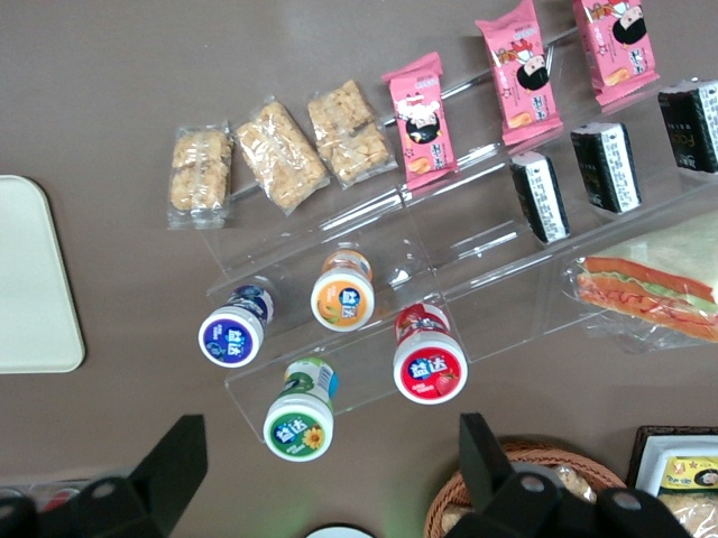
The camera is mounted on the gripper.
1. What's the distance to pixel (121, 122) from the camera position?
Around 50.0 cm.
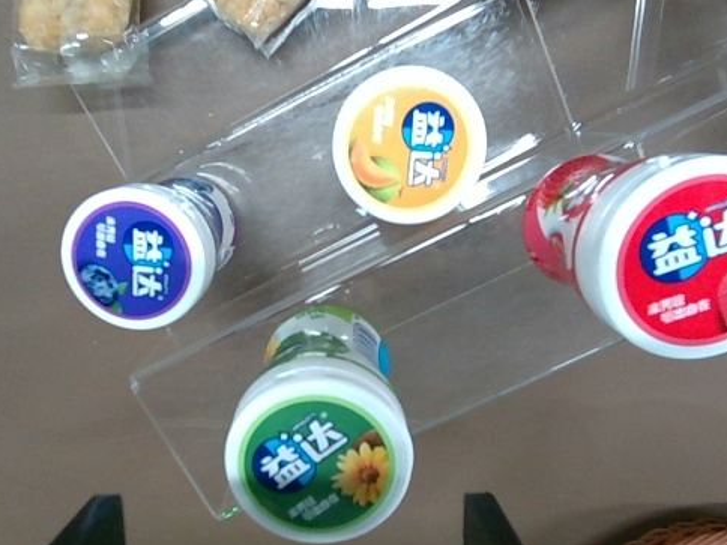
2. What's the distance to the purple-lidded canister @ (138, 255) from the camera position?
Around 21.1 cm.
